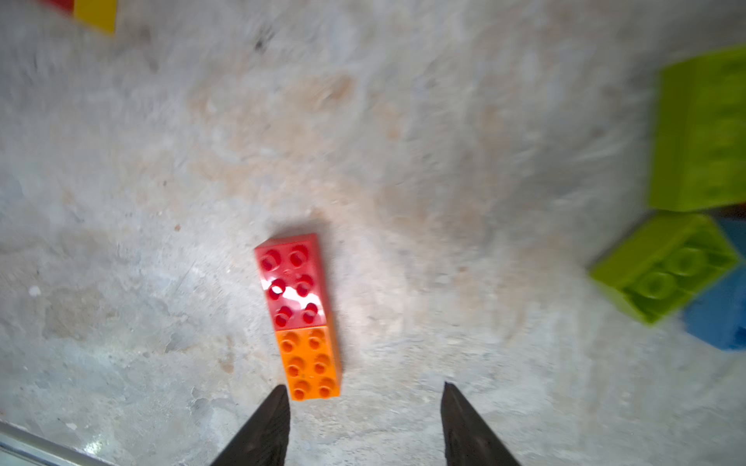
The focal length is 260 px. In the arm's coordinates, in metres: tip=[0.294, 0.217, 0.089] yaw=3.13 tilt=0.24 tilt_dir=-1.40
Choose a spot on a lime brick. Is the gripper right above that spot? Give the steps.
Lime brick: pixel (669, 277)
Going straight down, the gripper lands at: (369, 302)
Gap right in the picture: about 0.154 m
Gap up in the picture: about 0.028 m
Picture right, in the arm's axes = (cos(yaw), sin(yaw)) = (cos(3.13), sin(3.13)) = (-1.000, 0.012)
Picture up, in the arm's axes = (-sin(yaw), cos(yaw)) = (-0.012, -1.000)
Move = gap right * picture right + gap up * picture up = 0.154 * (-1.000, 0.012) + 0.028 * (-0.012, -1.000) = (-0.154, -0.026) m
Target = tip + move = (0.294, 0.217) + (-0.154, -0.026) = (0.140, 0.191) m
Length of the move = sqrt((-0.154)^2 + (-0.026)^2) = 0.156 m
Lined up (within 0.02 m)? 0.156 >= 0.02, so no
